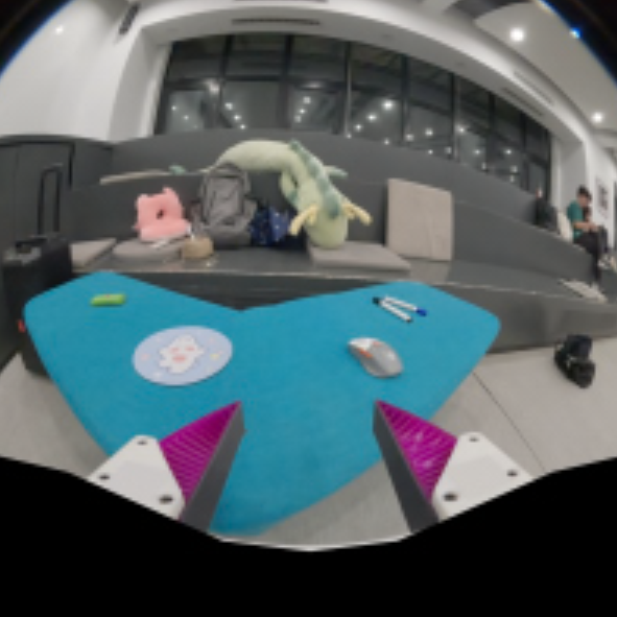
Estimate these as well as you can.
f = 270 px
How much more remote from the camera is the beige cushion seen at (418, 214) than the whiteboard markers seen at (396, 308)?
2.3 feet

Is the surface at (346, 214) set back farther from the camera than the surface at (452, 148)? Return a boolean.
false

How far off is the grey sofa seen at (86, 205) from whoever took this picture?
4.0 feet

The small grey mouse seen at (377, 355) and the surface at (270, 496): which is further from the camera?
the small grey mouse seen at (377, 355)

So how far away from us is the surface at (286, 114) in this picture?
8.0 feet

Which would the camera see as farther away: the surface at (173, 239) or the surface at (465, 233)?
the surface at (465, 233)

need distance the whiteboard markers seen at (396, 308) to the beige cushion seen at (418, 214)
3.2 feet

